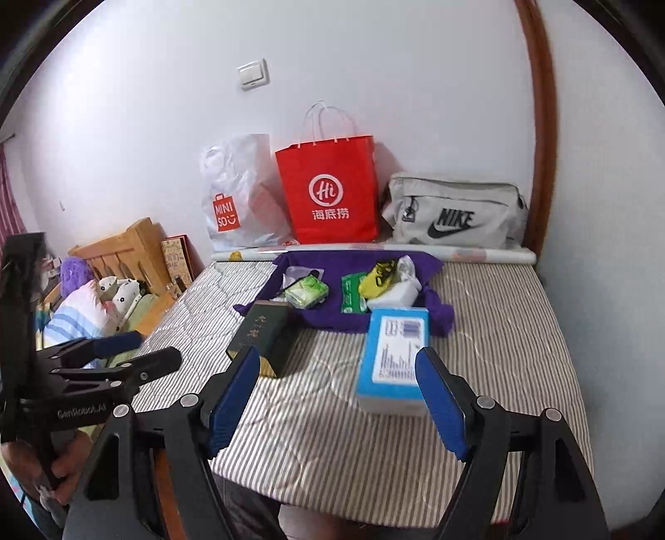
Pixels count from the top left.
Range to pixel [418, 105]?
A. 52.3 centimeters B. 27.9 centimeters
A
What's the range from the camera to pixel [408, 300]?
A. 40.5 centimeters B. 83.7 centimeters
A
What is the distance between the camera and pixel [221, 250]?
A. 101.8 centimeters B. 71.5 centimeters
B
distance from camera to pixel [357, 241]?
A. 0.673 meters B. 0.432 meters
A
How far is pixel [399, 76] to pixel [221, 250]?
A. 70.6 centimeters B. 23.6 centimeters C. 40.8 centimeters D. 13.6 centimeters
A
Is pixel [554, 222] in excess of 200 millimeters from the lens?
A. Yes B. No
A
